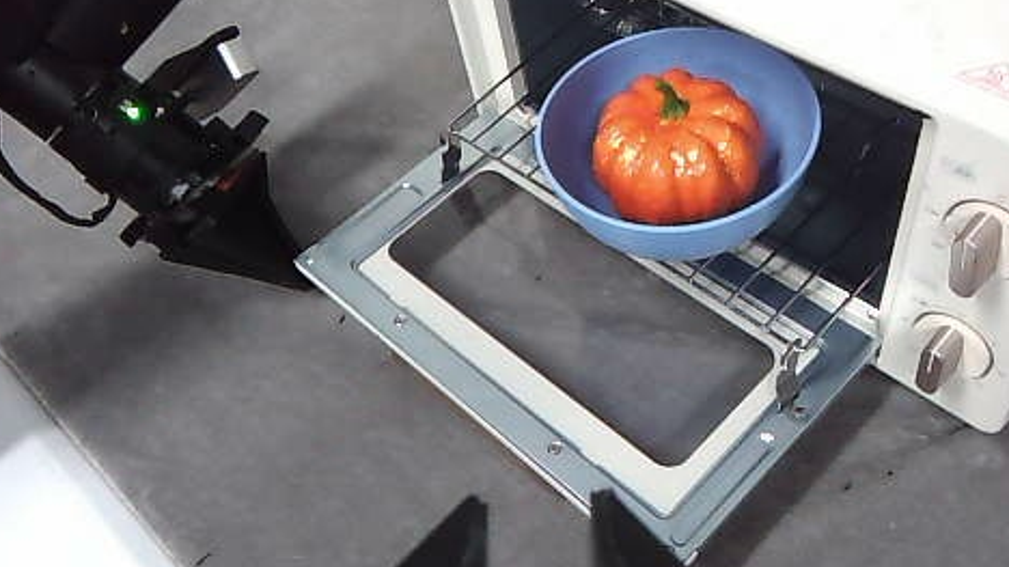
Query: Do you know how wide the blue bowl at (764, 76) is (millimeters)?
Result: Somewhere near 128 mm.
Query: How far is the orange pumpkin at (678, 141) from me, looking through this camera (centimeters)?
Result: The camera is 45.4 cm from the orange pumpkin at (678, 141).
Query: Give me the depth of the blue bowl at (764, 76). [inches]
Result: 18.8 in.
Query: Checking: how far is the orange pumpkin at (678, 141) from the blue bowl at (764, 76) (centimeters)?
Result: Straight line: 6.2 cm.
